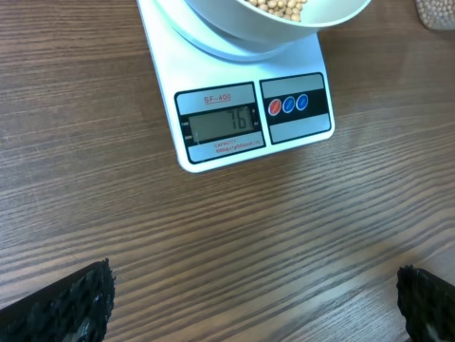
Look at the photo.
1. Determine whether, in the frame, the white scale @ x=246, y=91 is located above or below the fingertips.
above
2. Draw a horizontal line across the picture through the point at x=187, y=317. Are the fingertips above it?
yes
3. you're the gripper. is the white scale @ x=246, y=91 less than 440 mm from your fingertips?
yes
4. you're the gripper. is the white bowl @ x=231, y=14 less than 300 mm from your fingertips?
yes
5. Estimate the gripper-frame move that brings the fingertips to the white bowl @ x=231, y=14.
19 mm left / 76 mm up / 136 mm forward
